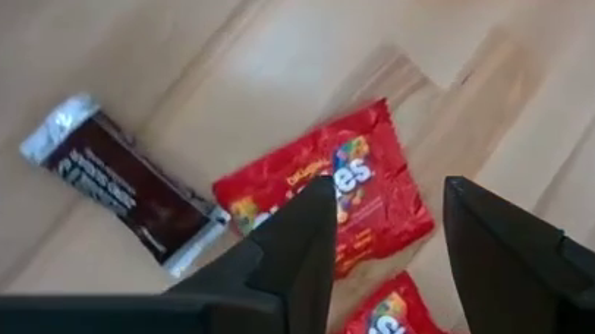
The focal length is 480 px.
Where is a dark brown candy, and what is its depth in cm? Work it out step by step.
Position in the image: (120, 189)
Edges: (46, 117), (201, 251)
Size in the image = sqrt((201 - 46)**2 + (251 - 117)**2) = 205 px
True size ~ 7.7 cm
Depth = focal length * true size / size in the image = 480 * 7.7 / 205 = 18.0 cm
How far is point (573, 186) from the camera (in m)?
0.271
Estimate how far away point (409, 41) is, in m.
0.224
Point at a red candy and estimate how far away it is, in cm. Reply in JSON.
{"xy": [378, 197], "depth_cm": 21.8}
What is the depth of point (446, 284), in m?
0.246
